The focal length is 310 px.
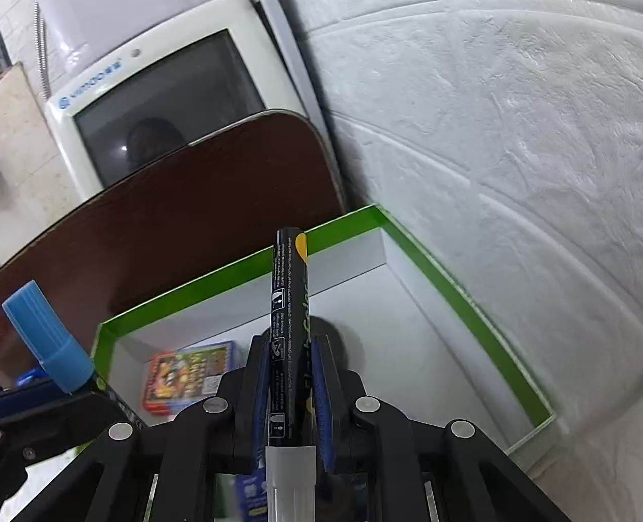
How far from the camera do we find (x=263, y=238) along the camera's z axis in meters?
0.257

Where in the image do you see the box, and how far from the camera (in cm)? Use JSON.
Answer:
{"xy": [459, 293], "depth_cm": 16.9}

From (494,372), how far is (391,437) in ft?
0.394

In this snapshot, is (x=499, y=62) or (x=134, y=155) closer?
(x=499, y=62)

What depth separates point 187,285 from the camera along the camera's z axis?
0.246m

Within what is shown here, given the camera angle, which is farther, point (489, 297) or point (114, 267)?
point (114, 267)

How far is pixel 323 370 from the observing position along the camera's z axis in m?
0.097

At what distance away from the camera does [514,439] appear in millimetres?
138

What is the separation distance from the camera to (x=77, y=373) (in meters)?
0.080

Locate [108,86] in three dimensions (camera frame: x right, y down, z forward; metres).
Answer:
(-0.179, -0.155, 0.194)

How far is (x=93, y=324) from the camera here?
0.248 m

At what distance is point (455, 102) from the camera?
10.8cm

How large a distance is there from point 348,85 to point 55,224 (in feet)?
0.844

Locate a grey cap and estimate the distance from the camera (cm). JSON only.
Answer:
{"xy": [291, 498], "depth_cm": 9.2}

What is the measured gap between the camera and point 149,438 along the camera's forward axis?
0.206ft

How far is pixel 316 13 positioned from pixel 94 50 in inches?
8.44

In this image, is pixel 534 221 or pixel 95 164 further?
pixel 95 164

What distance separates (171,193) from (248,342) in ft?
0.474

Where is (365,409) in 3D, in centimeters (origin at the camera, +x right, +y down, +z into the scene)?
(1.3, 4.0, 7.7)
